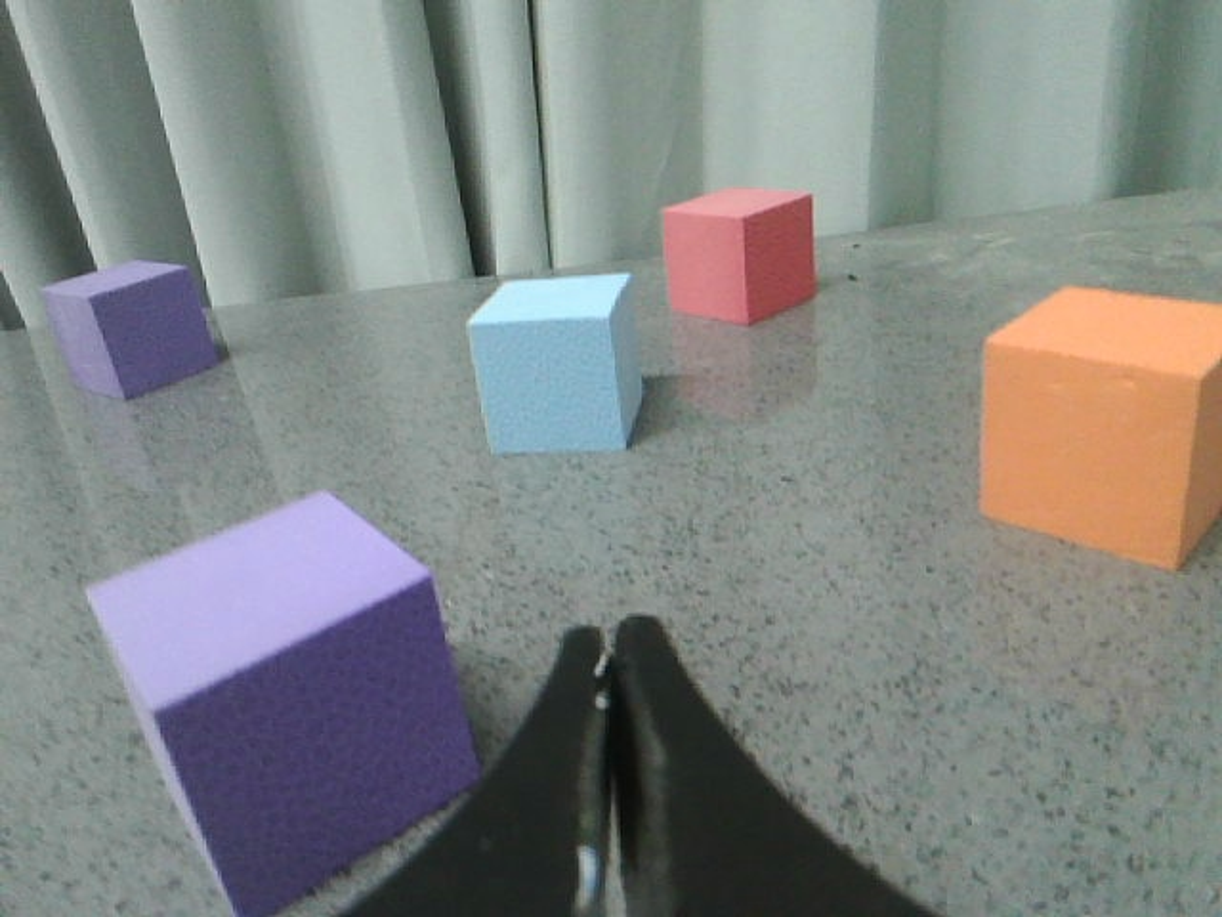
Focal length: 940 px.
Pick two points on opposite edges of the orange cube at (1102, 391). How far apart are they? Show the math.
Physical span ≈ 8.5 cm
Endpoints: (1098, 549), (1106, 291)
Span in the image = √((1106 - 1098)² + (549 - 291)²) = 258 px
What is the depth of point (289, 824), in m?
0.204
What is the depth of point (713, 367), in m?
0.467
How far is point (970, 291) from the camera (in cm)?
52.7
